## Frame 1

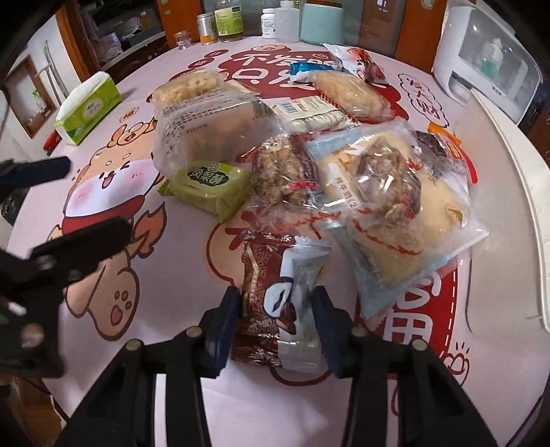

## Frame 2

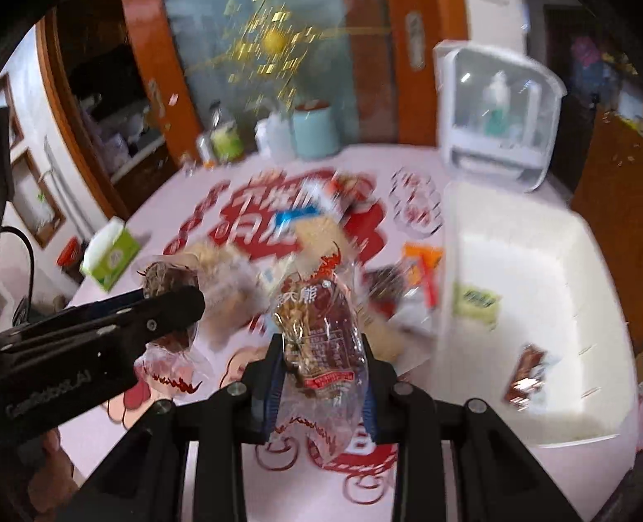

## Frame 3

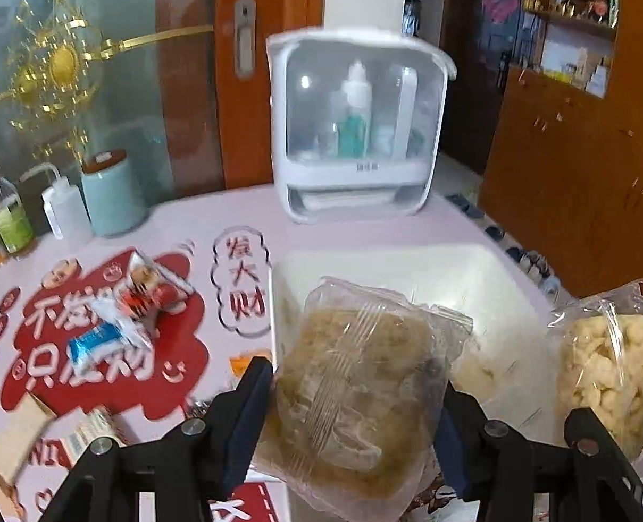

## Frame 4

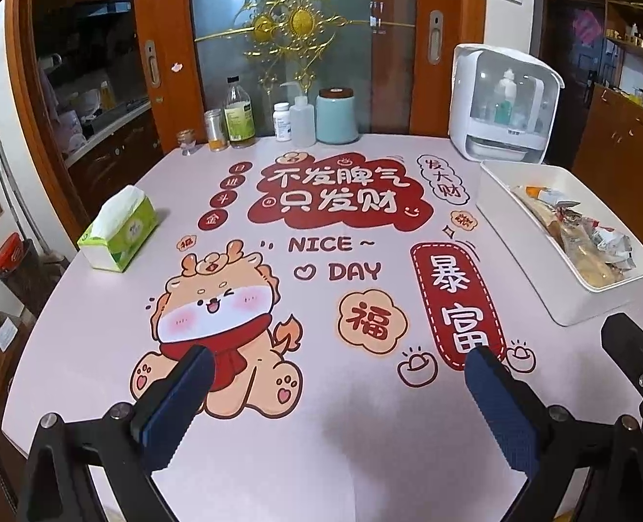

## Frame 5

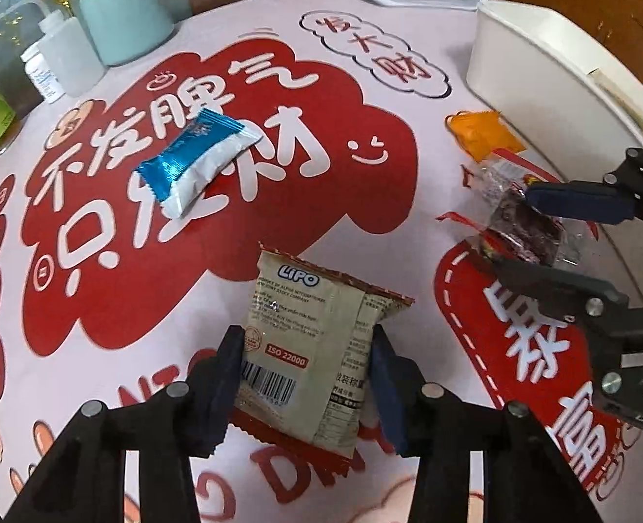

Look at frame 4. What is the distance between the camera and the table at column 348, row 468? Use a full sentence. Along the camera's viewing axis, the table at column 348, row 468 is 8.6 inches out.
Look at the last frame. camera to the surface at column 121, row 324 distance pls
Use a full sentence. The surface at column 121, row 324 is at a depth of 5.5 inches.
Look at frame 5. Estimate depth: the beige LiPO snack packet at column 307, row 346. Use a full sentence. In camera coordinates, the beige LiPO snack packet at column 307, row 346 has a depth of 4.3 inches.
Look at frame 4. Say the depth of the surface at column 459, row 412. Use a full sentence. The distance between the lens and the surface at column 459, row 412 is 9.7 inches.
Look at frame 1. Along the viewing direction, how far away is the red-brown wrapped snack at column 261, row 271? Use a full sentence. The red-brown wrapped snack at column 261, row 271 has a depth from the camera of 4.5 inches.
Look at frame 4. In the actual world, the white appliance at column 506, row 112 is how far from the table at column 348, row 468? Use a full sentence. Between the white appliance at column 506, row 112 and the table at column 348, row 468, the distance is 30.2 inches.
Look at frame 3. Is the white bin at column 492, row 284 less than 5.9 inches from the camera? No
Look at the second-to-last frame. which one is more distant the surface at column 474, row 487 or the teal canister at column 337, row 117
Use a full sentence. Of the surface at column 474, row 487 and the teal canister at column 337, row 117, the more remote from the camera is the teal canister at column 337, row 117.
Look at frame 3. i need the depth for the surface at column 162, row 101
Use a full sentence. The distance between the lens and the surface at column 162, row 101 is 20.2 inches.
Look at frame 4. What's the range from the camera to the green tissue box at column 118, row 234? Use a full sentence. The picture puts the green tissue box at column 118, row 234 at a depth of 15.5 inches.
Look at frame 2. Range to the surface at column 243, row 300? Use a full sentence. Measured from the camera, the surface at column 243, row 300 is 11.1 inches away.
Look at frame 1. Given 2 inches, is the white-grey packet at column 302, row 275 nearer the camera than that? No
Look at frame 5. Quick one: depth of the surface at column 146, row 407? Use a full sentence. The range from the camera to the surface at column 146, row 407 is 2.6 inches.
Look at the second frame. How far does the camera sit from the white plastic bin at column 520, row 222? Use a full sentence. By my estimate, the white plastic bin at column 520, row 222 is 11.3 inches from the camera.
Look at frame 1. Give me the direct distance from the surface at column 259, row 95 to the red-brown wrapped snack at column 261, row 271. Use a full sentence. Measured point to point, the surface at column 259, row 95 and the red-brown wrapped snack at column 261, row 271 are 8.9 inches apart.
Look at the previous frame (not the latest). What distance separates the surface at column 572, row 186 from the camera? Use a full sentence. The picture puts the surface at column 572, row 186 at a depth of 17.2 inches.
